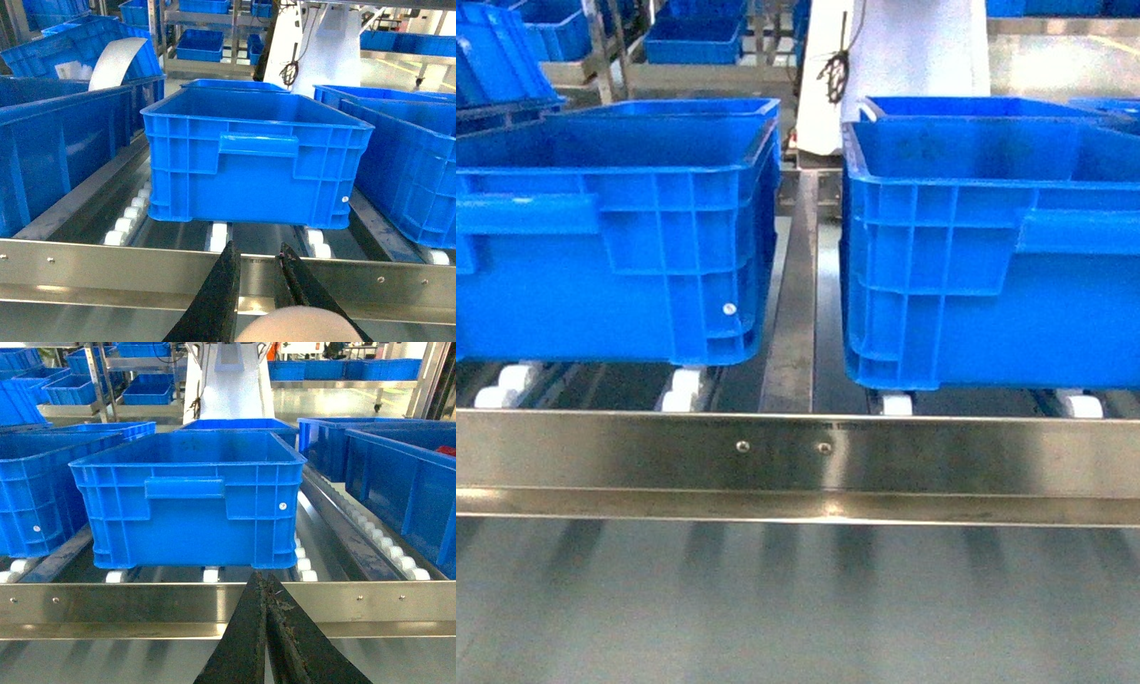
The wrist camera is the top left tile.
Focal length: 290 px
Please report the distance between the lens and the rail seen at column 107, row 267. I need it in cm. Round it.
approx. 35 cm

Is the surface at column 259, row 167 nearer to the camera than the surface at column 157, row 263, or the other way round?
the surface at column 157, row 263

Work out how far the tray seen at column 256, row 182 is from the rail seen at column 107, row 267. I need it in cm. Round it.
approx. 22 cm

How far back from the lens is the tray seen at column 256, row 182? I need it in cm. Round it.
approx. 41 cm

What distance separates the surface at column 249, row 201 from the camera? I need it in cm. Round it.
approx. 43 cm

From the camera, how far is the surface at column 410, row 162? I need it in cm. Round it.
approx. 44 cm

